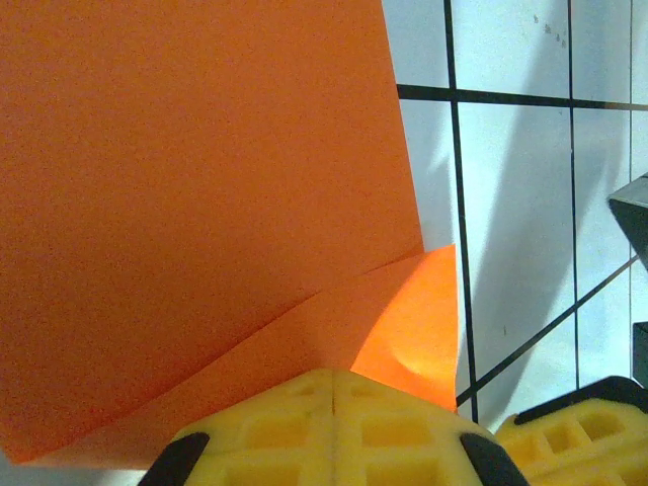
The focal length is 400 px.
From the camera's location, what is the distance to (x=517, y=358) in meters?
0.163

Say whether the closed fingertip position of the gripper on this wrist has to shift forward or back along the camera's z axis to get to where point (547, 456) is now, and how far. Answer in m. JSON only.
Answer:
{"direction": "forward", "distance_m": 0.023}

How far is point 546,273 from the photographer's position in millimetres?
178

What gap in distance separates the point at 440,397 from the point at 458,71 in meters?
0.103

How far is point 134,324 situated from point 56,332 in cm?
1.1

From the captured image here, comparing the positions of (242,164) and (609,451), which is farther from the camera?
(609,451)

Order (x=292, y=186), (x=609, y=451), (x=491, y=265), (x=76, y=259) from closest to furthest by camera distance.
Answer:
(x=76, y=259), (x=292, y=186), (x=609, y=451), (x=491, y=265)

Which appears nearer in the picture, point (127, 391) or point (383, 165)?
point (127, 391)

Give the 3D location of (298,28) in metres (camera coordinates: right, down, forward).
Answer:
(-0.005, -0.046, 0.085)

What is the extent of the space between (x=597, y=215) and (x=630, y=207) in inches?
5.21

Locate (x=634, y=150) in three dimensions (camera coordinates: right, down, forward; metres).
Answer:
(0.203, -0.062, 0.258)

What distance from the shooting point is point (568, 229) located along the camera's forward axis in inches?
7.55

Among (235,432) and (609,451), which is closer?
(235,432)

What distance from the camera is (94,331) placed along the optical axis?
6.3 cm

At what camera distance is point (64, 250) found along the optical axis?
0.200 feet

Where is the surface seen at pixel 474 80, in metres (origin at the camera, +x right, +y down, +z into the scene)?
(0.051, -0.055, 0.132)

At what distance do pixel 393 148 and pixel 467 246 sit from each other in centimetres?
4.8

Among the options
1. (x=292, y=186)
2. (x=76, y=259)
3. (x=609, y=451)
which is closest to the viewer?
(x=76, y=259)

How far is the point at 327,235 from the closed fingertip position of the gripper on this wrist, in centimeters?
3.7

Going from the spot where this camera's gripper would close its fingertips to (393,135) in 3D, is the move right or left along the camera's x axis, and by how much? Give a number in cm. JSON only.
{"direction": "right", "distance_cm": 1.7}

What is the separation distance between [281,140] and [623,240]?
0.860ft

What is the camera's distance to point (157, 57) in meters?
0.068

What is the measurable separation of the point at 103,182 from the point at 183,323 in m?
0.028

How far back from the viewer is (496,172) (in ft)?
0.475

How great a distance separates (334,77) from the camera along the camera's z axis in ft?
0.304

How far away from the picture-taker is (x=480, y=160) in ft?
0.450

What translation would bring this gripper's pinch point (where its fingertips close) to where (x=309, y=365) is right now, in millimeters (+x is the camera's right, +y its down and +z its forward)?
(-4, -7, -4)
